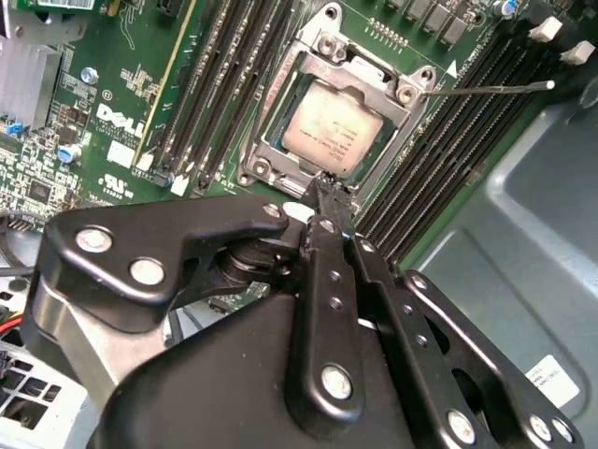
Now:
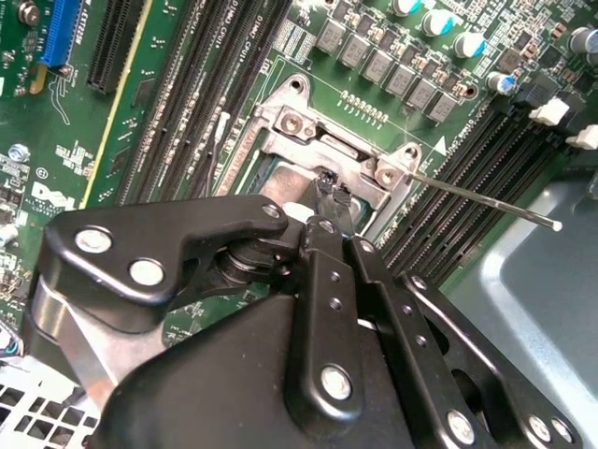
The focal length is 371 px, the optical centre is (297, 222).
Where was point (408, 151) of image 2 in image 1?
[424, 73]
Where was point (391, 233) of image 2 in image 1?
[408, 152]
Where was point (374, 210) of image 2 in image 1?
[396, 127]
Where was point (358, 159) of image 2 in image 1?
[382, 79]
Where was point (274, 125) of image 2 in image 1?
[311, 48]
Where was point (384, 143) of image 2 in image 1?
[404, 66]
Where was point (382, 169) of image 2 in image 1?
[402, 88]
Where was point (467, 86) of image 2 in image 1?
[476, 13]
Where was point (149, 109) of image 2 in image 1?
[204, 34]
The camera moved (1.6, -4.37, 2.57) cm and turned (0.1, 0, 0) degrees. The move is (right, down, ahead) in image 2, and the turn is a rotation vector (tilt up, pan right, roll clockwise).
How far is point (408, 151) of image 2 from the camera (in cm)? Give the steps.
Match in image 1: (424, 73)
Lens distortion: small
Without the rotation = (424, 73) rotated by (-0.1, 0, 0) degrees = (424, 74)
Parallax in y = 74 - 151 = -77 px
Pixels from centre = 74 - 222 = -148 px
Depth = (focal length * move down - pixels from centre * move ahead) / parallax = (371 * (-4.37) - (-148) * 2.57) / (-77) = (-1621.27 - (-380.36)) / (-77) = -1240.91 / (-77) = 16.1 cm
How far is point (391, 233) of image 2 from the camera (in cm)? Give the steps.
Match in image 1: (408, 152)
Lens distortion: small
Without the rotation = (408, 152) rotated by (-0.1, 0, 0) degrees = (408, 153)
Parallax in y = 153 - 233 = -80 px
Pixels from centre = 153 - 222 = -69 px
Depth = (focal length * move down - pixels from centre * move ahead) / parallax = (371 * (-4.37) - (-69) * 2.57) / (-80) = (-1621.27 - (-177.33)) / (-80) = -1443.94 / (-80) = 18.0 cm
